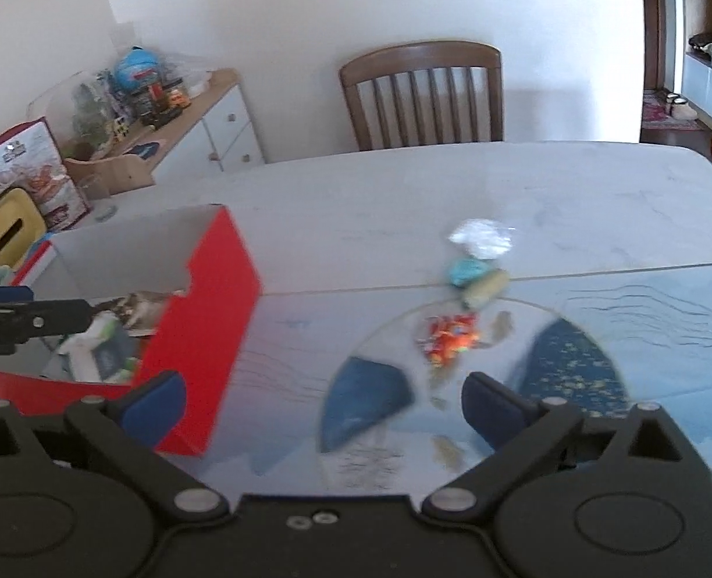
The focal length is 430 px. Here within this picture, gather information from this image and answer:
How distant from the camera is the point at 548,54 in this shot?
106.3cm

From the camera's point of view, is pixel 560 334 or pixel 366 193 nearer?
pixel 560 334

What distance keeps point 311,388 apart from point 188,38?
4.045ft

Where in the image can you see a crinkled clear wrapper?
(481,236)

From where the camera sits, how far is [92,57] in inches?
38.05

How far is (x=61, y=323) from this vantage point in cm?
19.1

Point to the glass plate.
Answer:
[377,343]

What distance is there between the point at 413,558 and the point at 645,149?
70.0 cm

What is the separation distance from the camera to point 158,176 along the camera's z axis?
2.623ft

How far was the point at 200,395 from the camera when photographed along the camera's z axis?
329 mm

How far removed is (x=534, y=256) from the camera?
0.42 meters

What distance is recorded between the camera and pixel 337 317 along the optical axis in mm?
413

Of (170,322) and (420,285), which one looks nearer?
(170,322)

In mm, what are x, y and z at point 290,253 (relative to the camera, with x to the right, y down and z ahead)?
(-76, -41, 501)

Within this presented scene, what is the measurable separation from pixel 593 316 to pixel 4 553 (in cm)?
41.0

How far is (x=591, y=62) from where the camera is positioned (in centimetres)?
105.4

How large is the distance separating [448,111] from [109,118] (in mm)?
937

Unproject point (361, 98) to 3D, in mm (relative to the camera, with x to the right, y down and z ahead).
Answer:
(22, -539, 1148)

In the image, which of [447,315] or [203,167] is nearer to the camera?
[447,315]
